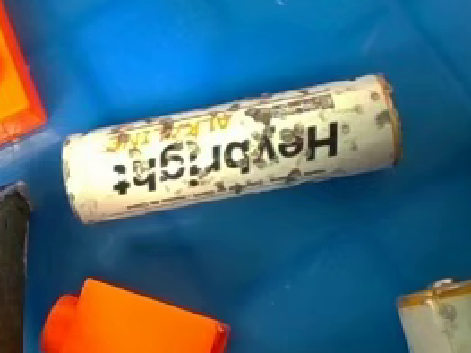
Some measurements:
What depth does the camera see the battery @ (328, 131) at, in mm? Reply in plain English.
In this image, the depth of the battery @ (328, 131) is roughly 97 millimeters.
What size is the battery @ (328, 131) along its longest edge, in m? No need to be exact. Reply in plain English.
The longest measurement of the battery @ (328, 131) is around 0.05 meters.
